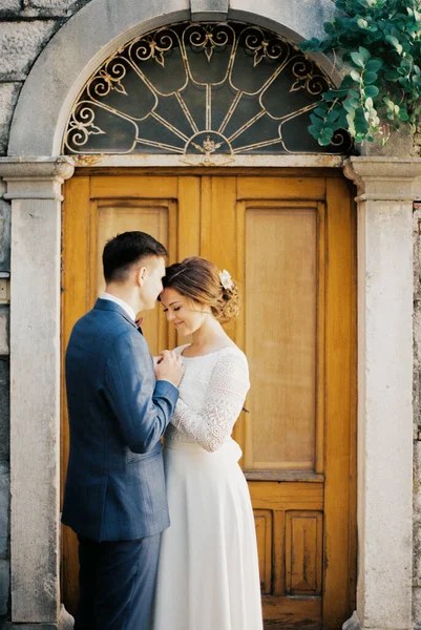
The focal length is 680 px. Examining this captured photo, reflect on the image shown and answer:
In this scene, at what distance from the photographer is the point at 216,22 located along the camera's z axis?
4102 millimetres

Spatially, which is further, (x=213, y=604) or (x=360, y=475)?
(x=360, y=475)

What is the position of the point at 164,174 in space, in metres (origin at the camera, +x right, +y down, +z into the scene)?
(-0.29, -0.88, 4.23)

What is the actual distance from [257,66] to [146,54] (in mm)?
691

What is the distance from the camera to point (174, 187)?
4238mm

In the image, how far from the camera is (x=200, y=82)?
13.8ft

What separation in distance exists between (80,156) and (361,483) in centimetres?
259

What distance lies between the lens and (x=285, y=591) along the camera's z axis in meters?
4.23

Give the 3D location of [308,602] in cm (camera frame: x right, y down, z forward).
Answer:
(61, 178, 421)

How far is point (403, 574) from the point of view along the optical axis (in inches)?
155

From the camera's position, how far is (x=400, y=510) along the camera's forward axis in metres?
3.95

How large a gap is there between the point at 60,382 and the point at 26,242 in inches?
34.3

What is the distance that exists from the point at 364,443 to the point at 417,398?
42 cm

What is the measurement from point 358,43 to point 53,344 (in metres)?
2.45

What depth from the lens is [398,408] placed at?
13.0 ft

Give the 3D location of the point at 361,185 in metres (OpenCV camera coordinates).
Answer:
(0.90, -0.77, 4.01)

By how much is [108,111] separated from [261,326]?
5.37 feet

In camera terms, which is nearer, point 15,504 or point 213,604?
point 213,604

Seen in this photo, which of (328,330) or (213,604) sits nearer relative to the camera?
(213,604)

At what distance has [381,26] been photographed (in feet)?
12.0

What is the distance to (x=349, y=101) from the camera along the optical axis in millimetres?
3598
